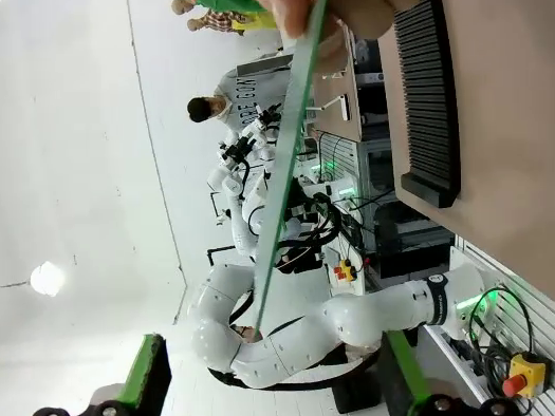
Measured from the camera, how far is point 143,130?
4831 millimetres

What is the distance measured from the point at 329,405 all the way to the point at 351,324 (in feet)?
8.776

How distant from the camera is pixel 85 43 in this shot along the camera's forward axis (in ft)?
14.062

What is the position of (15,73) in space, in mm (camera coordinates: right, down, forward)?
(-3561, -1928, 4135)

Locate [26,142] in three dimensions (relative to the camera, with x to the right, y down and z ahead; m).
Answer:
(-3.463, -0.978, 4.450)

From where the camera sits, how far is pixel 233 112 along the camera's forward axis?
2760 millimetres

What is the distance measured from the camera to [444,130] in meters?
0.642

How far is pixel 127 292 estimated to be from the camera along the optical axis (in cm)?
541.2

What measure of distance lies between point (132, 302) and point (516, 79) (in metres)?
5.588

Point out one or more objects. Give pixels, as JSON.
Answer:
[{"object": "PCB", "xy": [285, 183]}]

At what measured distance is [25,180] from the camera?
4586 millimetres

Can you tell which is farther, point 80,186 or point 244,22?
point 80,186

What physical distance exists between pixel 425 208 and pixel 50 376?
4558mm

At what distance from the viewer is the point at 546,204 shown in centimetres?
42.8

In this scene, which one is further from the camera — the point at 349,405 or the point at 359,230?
the point at 349,405

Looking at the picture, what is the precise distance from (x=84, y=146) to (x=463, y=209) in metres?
5.078

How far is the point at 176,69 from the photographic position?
4.664m

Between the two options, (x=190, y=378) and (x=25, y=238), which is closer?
(x=190, y=378)
